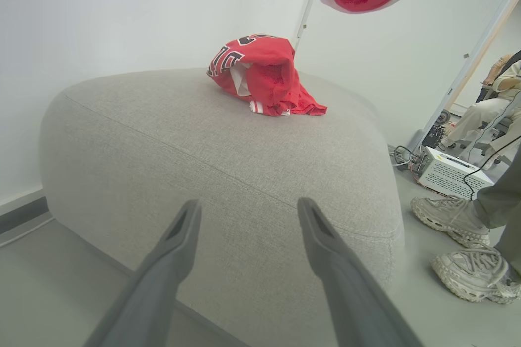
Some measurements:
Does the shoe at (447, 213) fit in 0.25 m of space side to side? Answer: Yes.
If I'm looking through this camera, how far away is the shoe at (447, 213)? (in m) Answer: About 0.904 m.
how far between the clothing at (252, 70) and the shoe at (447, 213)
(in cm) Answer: roughly 97.1 cm
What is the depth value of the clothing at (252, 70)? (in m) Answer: 0.341 m from the camera.
